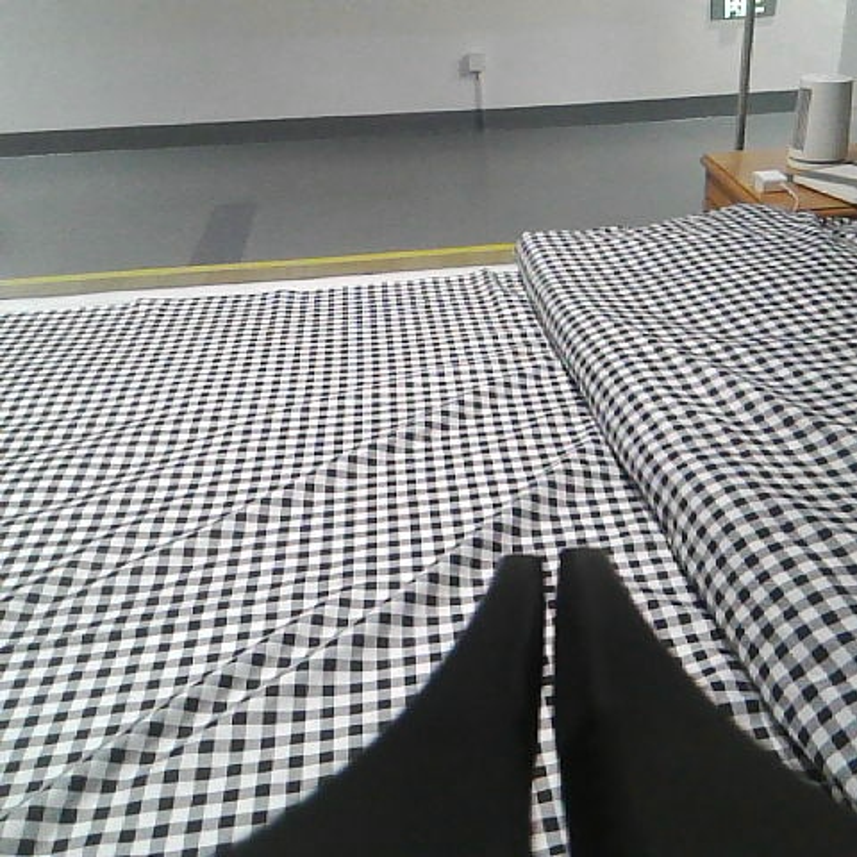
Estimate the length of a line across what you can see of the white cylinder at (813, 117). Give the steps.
True size ≈ 11.3 cm
Endpoints: (794, 116), (848, 121)
Apparent size = √((848 − 794)² + (121 − 116)²) = 54 px
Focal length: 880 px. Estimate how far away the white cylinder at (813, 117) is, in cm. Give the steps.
Depth = focal length × true size ÷ apparent size = 880 × 11.3 ÷ 54 = 184.1 cm
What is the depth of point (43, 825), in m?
0.574
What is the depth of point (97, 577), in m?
0.799
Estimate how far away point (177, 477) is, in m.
0.942
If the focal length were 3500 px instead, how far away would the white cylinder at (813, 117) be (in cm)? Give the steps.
Depth = focal length × true size ÷ apparent size = 3500 × 11.3 ÷ 54 = 732.4 cm
